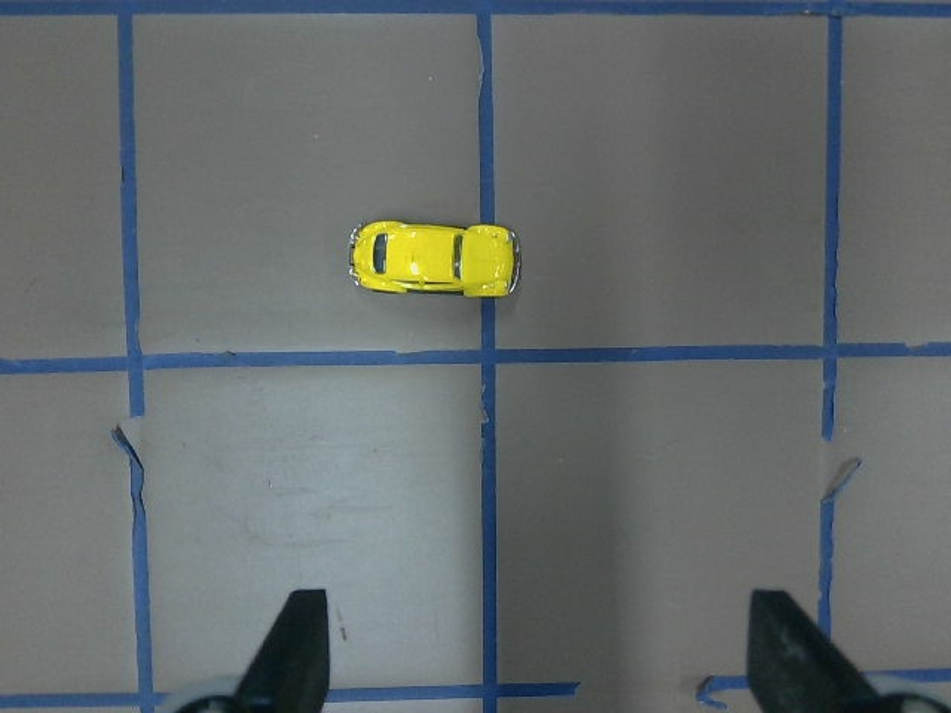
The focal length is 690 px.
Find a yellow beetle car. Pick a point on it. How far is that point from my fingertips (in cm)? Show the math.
Where the fingertips would meet: pixel (532, 605), depth: about 16.0 cm
Yellow beetle car: pixel (473, 260), depth: about 43.8 cm
Ahead = object depth - fingertip depth = 43.8 - 16.0 = 27.8 cm
Right of the fingertips: about -1.7 cm
Down from the fingertips: about -11.9 cm
Total distance = sqrt(ahead^2 + right^2 + down^2) = sqrt(27.8^2 + (-1.7)^2 + (-11.9)^2) = 30.3 cm
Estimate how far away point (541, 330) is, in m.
0.472
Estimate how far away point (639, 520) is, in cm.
48.4
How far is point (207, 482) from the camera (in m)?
0.471
